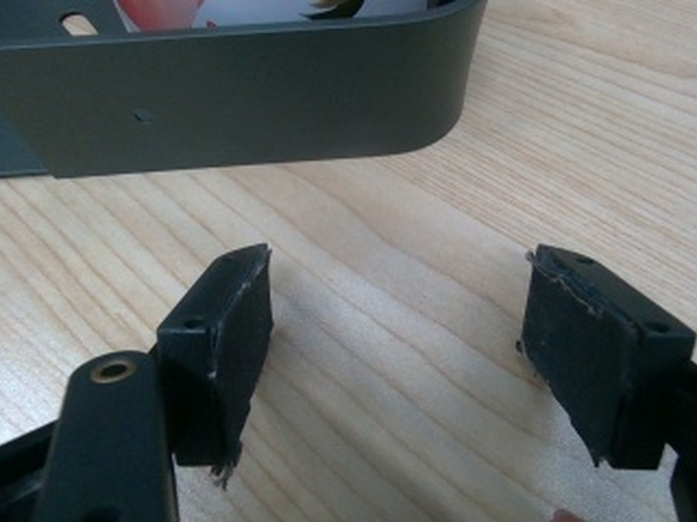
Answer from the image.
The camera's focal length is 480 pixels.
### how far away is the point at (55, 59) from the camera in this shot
10.0 cm.

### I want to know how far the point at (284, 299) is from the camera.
11.3 cm.

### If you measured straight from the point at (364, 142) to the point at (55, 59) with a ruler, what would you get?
7.4 cm.

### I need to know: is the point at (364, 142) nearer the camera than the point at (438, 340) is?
No.

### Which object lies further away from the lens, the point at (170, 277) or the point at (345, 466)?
The point at (170, 277).

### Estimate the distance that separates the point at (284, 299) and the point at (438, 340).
3.7 cm.

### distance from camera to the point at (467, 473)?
9.4 cm.

